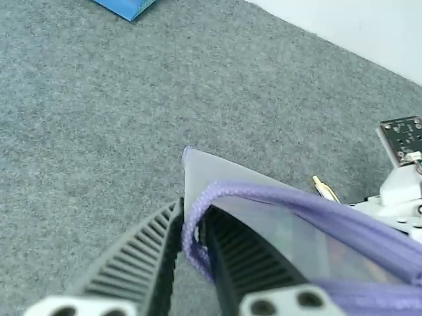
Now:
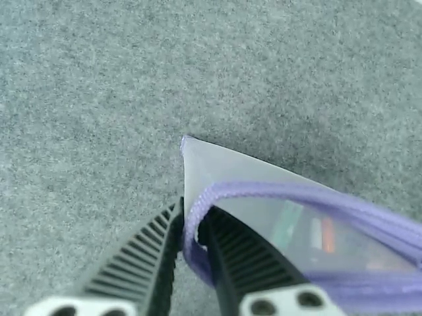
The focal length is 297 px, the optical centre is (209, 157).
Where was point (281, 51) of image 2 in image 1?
[271, 93]
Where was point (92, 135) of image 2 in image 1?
[113, 151]
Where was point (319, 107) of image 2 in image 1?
[307, 135]
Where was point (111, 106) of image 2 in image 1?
[131, 128]
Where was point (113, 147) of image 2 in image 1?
[131, 160]
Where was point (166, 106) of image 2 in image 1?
[178, 129]
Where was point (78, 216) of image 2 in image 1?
[96, 219]
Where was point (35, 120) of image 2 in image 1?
[65, 137]
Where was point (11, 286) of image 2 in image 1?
[22, 286]
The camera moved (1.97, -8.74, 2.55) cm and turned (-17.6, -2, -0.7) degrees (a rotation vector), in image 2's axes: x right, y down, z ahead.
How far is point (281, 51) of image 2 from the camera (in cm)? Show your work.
In image 1: (271, 93)
Lens distortion: small
Without the rotation = (271, 93) rotated by (17.6, 2, 0.7) degrees = (292, -13)
Shift in y = -13 - 51 = -64 px
Pixels from centre = -13 - 157 = -170 px
Depth = (focal length × move down - pixels from centre × move ahead) / shift = (297 × (-8.74) - (-170) × 2.55) / (-64) = (-2595.78 - (-433.5)) / (-64) = -2162.28 / (-64) = 33.8 cm
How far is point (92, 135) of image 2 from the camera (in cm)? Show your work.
In image 1: (113, 151)
Lens distortion: small
Without the rotation = (113, 151) rotated by (17.6, 2, 0.7) degrees = (120, 56)
Shift in y = 56 - 135 = -79 px
Pixels from centre = 56 - 157 = -101 px
Depth = (focal length × move down - pixels from centre × move ahead) / shift = (297 × (-8.74) - (-101) × 2.55) / (-79) = (-2595.78 - (-257.55)) / (-79) = -2338.23 / (-79) = 29.6 cm
